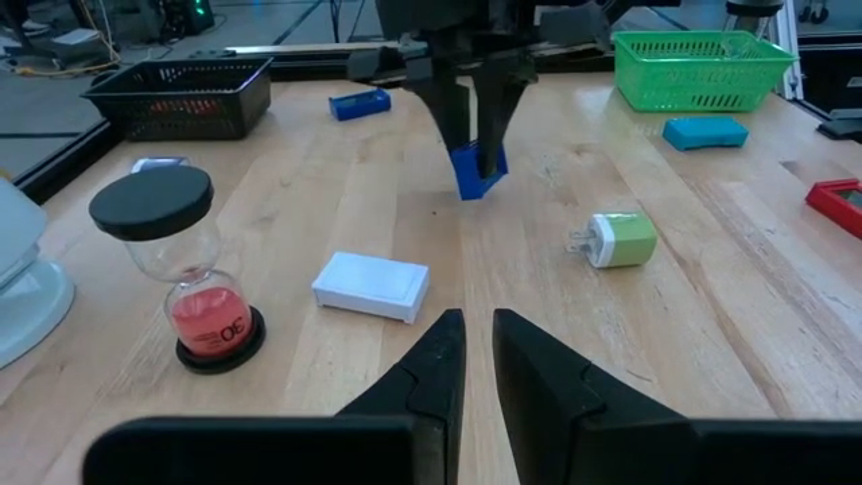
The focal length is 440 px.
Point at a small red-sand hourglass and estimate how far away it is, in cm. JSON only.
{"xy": [189, 270], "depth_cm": 19.9}
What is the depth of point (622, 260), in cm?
26.7
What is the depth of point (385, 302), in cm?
24.1
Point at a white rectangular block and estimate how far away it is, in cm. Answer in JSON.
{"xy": [371, 286], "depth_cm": 24.9}
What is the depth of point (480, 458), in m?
0.187
